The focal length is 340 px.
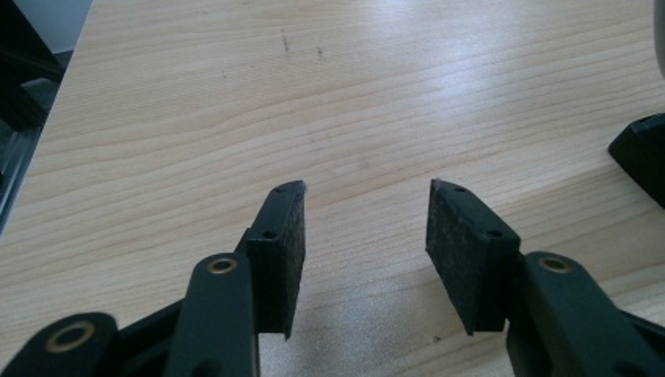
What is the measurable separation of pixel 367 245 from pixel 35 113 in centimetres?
140.1

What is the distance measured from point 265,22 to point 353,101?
0.380ft

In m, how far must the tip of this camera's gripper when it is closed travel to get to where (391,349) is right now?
0.05

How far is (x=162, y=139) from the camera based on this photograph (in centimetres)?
18.7

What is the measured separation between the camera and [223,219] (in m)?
0.15

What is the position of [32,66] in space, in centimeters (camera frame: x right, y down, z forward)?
(-90.8, -36.6, 101.9)

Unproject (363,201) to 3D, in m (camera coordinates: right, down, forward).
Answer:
(0.013, 0.006, 0.153)

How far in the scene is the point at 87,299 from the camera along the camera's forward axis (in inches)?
5.30

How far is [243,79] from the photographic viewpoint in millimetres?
215

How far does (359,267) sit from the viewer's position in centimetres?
13.4

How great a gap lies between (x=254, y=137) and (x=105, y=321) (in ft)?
0.45

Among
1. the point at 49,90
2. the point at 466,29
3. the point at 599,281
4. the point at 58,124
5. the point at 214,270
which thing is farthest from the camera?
the point at 49,90

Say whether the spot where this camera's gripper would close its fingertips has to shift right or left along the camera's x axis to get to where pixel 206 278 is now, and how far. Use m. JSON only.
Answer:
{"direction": "left", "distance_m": 0.034}

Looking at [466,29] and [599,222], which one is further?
[466,29]

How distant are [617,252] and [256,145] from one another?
165 millimetres

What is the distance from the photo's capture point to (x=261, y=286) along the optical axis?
2.97 inches

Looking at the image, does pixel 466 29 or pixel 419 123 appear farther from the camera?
pixel 466 29

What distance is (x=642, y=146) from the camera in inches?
5.64

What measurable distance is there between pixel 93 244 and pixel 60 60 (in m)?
1.50

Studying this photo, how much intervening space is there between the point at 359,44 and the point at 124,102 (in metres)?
0.15

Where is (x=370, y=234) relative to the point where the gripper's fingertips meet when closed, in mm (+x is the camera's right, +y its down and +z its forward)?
(6, 12, 30)

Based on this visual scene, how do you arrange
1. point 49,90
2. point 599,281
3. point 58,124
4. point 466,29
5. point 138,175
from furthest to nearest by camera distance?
point 49,90, point 466,29, point 58,124, point 138,175, point 599,281

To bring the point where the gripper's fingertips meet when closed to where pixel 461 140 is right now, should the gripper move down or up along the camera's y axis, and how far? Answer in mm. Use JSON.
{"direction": "up", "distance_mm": 32}

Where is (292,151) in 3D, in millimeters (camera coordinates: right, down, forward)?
(-21, -19, 175)

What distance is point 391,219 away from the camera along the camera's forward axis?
14.7 cm

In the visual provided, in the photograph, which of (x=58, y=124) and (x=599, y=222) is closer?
(x=599, y=222)

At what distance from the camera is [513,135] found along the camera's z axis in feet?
0.56
